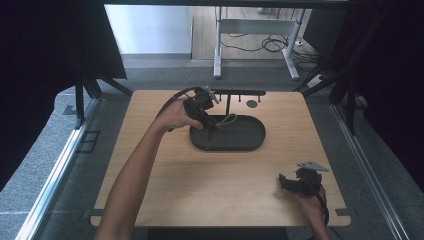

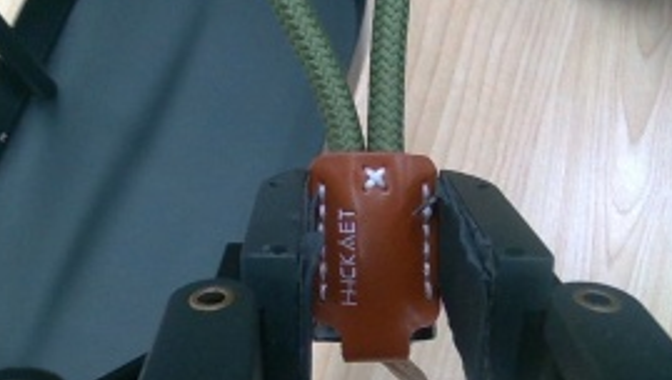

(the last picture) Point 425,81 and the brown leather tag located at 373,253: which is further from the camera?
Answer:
Point 425,81
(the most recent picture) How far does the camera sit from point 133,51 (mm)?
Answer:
288 mm
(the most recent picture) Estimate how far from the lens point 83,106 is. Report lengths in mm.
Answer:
278 mm
